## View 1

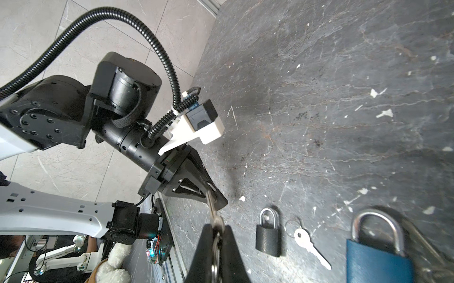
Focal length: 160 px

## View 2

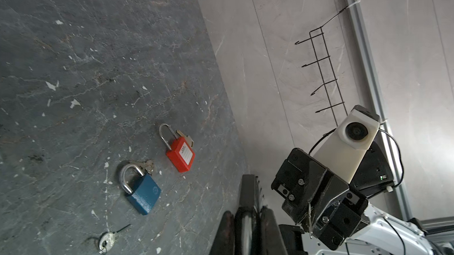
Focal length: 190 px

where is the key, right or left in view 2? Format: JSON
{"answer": "left"}

